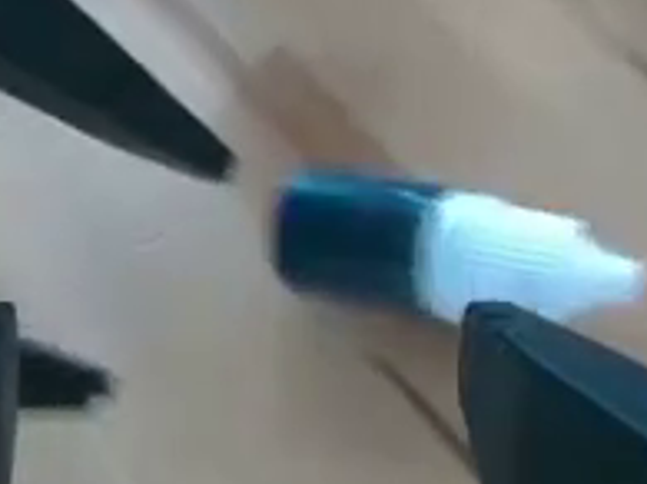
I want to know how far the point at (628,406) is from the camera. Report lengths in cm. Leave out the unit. 8.8
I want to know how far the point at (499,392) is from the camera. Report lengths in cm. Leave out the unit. 10.3
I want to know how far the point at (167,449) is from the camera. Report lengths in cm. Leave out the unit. 17.7
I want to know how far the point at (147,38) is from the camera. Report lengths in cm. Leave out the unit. 19.5
